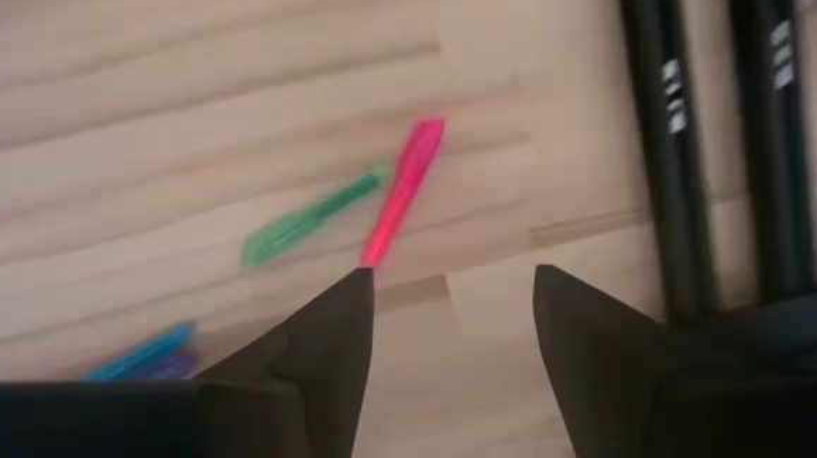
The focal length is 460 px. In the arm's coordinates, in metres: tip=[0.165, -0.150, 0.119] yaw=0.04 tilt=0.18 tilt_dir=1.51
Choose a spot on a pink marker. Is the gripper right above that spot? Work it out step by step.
Pink marker: pixel (402, 192)
Spot straight below the gripper: (429, 193)
Error right in the picture ≈ -0.014 m
Error up in the picture ≈ 0.003 m
Picture right, in the arm's axes = (cos(yaw), sin(yaw)) = (cos(0.04), sin(0.04)) = (0.999, 0.040)
Picture up, in the arm's axes = (-sin(yaw), cos(yaw)) = (-0.040, 0.999)
Move = error right · picture right + error up · picture up = -0.014 · (0.999, 0.040) + 0.003 · (-0.040, 0.999) = (-0.014, 0.002) m
Target = tip + move = (0.165, -0.150) + (-0.014, 0.002) = (0.151, -0.148) m
Length of the move = √((-0.014)² + 0.002²) = 0.014 m
Lined up (within 0.02 m)? 0.014 < 0.02, so yes
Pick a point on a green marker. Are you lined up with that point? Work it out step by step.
Green marker: pixel (312, 219)
Spot straight below the gripper: (429, 193)
Error right in the picture ≈ -0.063 m
Error up in the picture ≈ -0.013 m
Picture right, in the arm's axes = (cos(yaw), sin(yaw)) = (cos(0.04), sin(0.04)) = (0.999, 0.040)
Picture up, in the arm's axes = (-sin(yaw), cos(yaw)) = (-0.040, 0.999)
Move = error right · picture right + error up · picture up = -0.063 · (0.999, 0.040) + (-0.013) · (-0.040, 0.999) = (-0.062, -0.016) m
Target = tip + move = (0.165, -0.150) + (-0.062, -0.016) = (0.103, -0.166) m
Length of the move = √((-0.062)² + (-0.016)²) = 0.064 m
Lined up (within 0.02 m)? 0.064 ≥ 0.02, so no
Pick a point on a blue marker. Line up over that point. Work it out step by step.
Blue marker: pixel (144, 353)
Spot straight below the gripper: (429, 193)
Error right in the picture ≈ -0.153 m
Error up in the picture ≈ -0.084 m
Picture right, in the arm's axes = (cos(yaw), sin(yaw)) = (cos(0.04), sin(0.04)) = (0.999, 0.040)
Picture up, in the arm's axes = (-sin(yaw), cos(yaw)) = (-0.040, 0.999)
Move = error right · picture right + error up · picture up = -0.153 · (0.999, 0.040) + (-0.084) · (-0.040, 0.999) = (-0.149, -0.090) m
Target = tip + move = (0.165, -0.150) + (-0.149, -0.090) = (0.016, -0.240) m
Length of the move = √((-0.149)² + (-0.090)²) = 0.174 m
Already lined up (within 0.02 m)? 0.174 ≥ 0.02, so no
